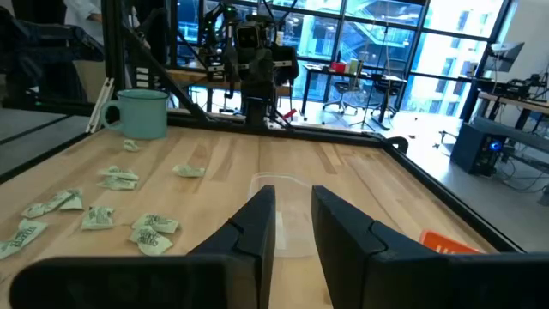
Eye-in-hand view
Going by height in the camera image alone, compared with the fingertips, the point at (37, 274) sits lower.
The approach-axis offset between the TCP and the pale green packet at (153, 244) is 16 cm.
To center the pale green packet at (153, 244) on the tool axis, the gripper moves 15 cm left and 15 cm down.
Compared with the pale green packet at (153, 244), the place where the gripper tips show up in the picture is higher.
